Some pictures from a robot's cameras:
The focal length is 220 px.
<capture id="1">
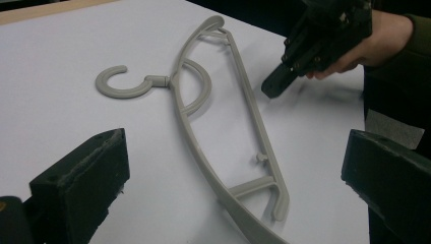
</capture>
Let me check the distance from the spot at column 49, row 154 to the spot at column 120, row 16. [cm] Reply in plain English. roughly 31.0 cm
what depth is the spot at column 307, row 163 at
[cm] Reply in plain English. 23.6 cm from the camera.
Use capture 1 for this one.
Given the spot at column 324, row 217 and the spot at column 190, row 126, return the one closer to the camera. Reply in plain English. It's the spot at column 324, row 217.
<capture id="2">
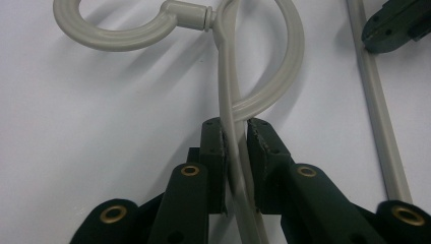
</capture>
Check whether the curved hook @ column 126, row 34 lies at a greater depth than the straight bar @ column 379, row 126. No
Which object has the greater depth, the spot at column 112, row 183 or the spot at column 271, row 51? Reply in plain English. That would be the spot at column 271, row 51.
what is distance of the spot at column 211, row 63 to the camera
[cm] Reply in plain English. I'd say 14.7 cm.
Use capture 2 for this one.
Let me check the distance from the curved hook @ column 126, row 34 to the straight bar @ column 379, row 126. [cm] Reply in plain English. Around 14.3 cm.
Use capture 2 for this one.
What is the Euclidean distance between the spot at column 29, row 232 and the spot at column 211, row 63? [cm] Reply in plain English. Roughly 13.3 cm.
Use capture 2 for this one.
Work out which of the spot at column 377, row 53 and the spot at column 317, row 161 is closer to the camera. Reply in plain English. the spot at column 317, row 161
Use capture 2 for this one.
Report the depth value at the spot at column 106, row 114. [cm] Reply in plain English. Somewhere near 13.2 cm.
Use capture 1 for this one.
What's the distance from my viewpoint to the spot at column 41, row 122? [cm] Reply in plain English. 20.8 cm or so.
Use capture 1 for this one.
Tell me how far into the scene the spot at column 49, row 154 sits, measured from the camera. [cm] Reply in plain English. I'd say 18.7 cm.
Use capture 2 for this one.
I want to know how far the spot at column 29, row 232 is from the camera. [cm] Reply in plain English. Roughly 10.5 cm.
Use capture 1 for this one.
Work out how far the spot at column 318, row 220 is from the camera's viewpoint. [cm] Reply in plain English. Its depth is about 19.1 cm.
